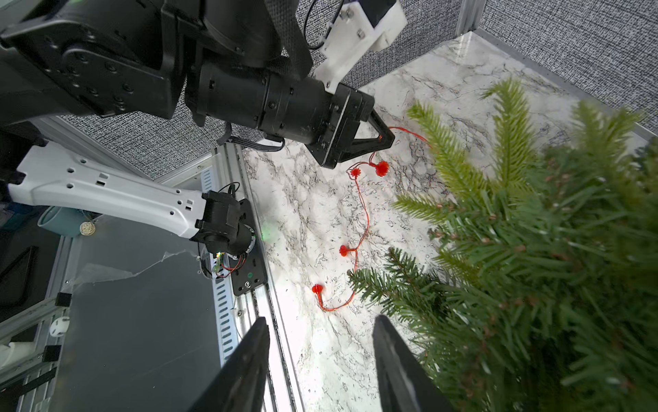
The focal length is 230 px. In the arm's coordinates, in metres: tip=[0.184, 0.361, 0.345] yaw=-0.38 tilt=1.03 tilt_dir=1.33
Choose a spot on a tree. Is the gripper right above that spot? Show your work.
Tree: at (528, 238)
Spot straight below the gripper: (368, 347)
Offset right in the image ≈ 0.105 m
Offset up in the image ≈ 0.043 m
Image right, in the arm's axes = (cos(yaw), sin(yaw)) = (cos(-0.38), sin(-0.38)) = (0.929, -0.371)
Image up, in the arm's axes = (-sin(yaw), cos(yaw)) = (0.371, 0.929)
Move = offset right × image right + offset up × image up = 0.105 × (0.929, -0.371) + 0.043 × (0.371, 0.929) = (0.113, 0.001) m
New position = tip + move = (0.184, 0.361) + (0.113, 0.001) = (0.297, 0.362) m
Distance to move = √(0.113² + 0.001²) = 0.113 m
Lined up (within 0.02 m)? 0.113 ≥ 0.02, so no
